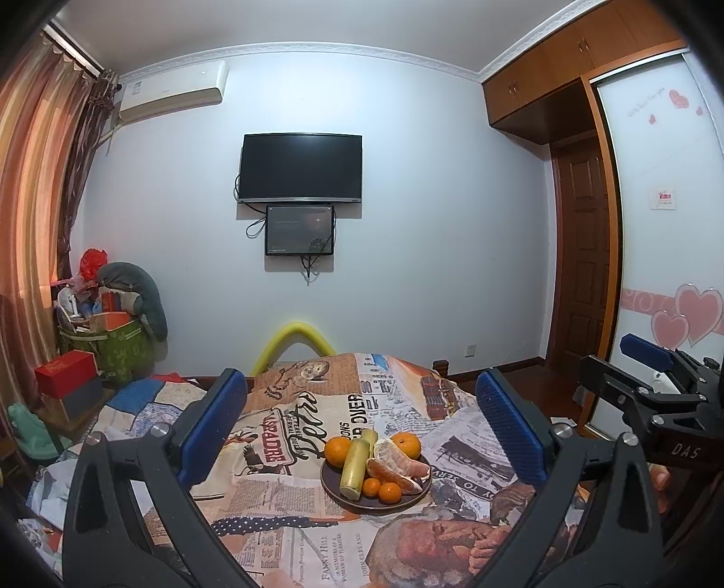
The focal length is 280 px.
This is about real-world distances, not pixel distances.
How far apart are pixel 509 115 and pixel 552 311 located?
1654 mm

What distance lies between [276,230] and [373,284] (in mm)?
672

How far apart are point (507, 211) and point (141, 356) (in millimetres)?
2744

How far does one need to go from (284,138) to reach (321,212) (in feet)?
1.702

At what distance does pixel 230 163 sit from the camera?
1.440m

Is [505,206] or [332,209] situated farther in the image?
[505,206]

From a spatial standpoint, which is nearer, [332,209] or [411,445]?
[411,445]

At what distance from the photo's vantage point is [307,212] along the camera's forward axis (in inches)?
59.69

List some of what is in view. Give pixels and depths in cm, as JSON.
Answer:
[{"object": "newspaper-print patchwork bedspread", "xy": [281, 511], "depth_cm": 30.7}]

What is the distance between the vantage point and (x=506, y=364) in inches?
83.26

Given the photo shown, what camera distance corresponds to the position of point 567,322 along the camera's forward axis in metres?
1.859

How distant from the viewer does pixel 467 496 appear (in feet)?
1.121

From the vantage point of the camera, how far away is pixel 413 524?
293mm

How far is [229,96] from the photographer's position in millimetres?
1355

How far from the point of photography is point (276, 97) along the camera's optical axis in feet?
4.693

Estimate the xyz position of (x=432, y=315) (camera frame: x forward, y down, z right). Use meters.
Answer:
(1.866, 0.166, 0.473)

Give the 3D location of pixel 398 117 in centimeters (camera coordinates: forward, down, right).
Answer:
(162.4, -119.0, 24.3)

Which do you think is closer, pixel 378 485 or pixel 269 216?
pixel 378 485
